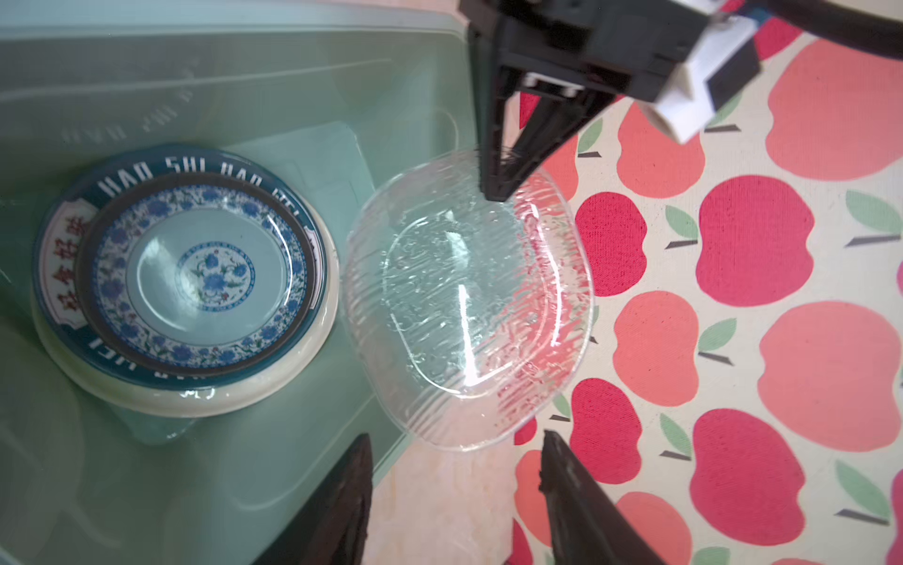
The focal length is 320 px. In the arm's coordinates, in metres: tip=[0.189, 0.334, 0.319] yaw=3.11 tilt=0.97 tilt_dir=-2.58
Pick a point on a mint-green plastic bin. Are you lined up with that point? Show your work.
Mint-green plastic bin: at (92, 95)
Spot straight below the gripper: (215, 341)
Gap right in the image ≈ -0.071 m
Gap up in the image ≈ 0.136 m
Image right, in the arm's axes = (cos(yaw), sin(yaw)) = (cos(3.11), sin(3.11)) = (-1.000, 0.032)
Image up, in the arm's axes = (-sin(yaw), cos(yaw)) = (-0.032, -1.000)
Move = gap right × image right + gap up × image up = -0.071 × (-1.000, 0.032) + 0.136 × (-0.032, -1.000) = (0.067, -0.138) m
New position = tip + move = (0.189, 0.334) + (0.067, -0.138) = (0.256, 0.196) m
Length of the move = √(0.067² + (-0.138)²) = 0.153 m
Lined up (within 0.02 m)? 0.153 ≥ 0.02, so no
